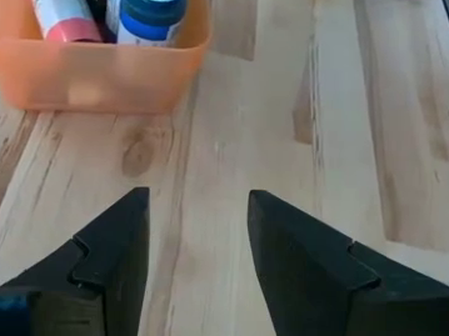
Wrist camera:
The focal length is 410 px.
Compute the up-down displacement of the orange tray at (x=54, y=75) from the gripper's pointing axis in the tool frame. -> up by 1.5 centimeters
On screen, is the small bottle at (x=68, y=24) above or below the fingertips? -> above
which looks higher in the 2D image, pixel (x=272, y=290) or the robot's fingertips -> the robot's fingertips
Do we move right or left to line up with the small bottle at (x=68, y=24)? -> left
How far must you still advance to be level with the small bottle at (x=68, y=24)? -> about 14.0 centimeters
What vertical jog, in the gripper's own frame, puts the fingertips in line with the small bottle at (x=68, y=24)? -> up by 3.9 centimeters
